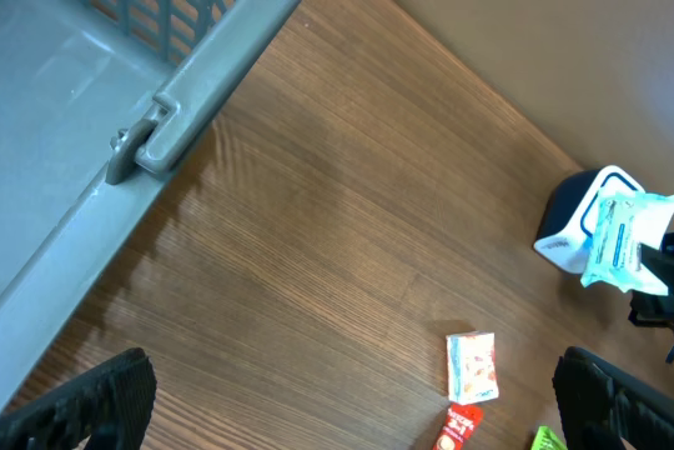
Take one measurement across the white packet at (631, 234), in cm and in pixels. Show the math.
Real size ~ 11.4 cm
Edges: (623, 291), (638, 191)
Size in pixels = sqrt((638 - 623)**2 + (291 - 191)**2) = 101 px
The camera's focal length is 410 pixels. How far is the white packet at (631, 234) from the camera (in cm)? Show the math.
Distance from the camera = focal length * real size / size in pixels = 410 * 11.4 / 101 = 46.3 cm
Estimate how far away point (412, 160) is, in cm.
48.7
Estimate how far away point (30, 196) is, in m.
0.33
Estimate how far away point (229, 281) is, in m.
0.39
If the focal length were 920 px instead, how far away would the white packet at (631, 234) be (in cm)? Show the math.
Distance from the camera = focal length * real size / size in pixels = 920 * 11.4 / 101 = 103.8 cm
